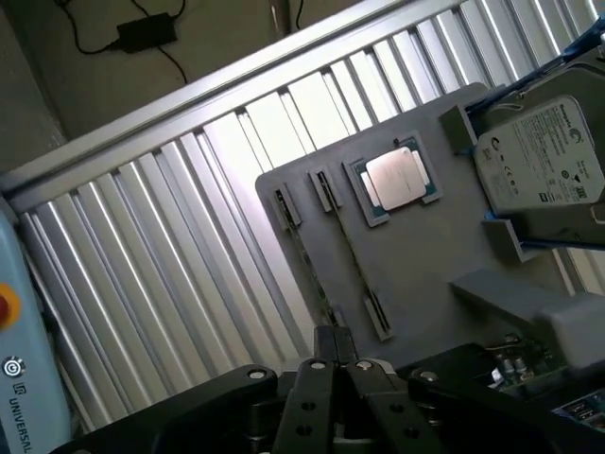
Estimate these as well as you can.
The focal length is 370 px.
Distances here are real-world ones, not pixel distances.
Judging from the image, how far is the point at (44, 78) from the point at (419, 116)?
128.7 cm
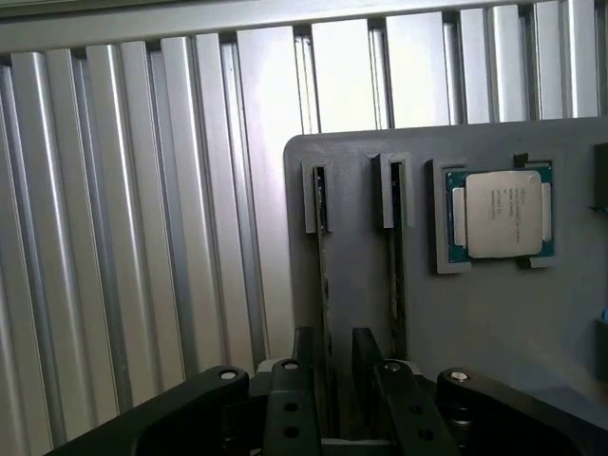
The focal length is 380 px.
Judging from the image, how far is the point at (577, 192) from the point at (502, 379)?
10.7 cm
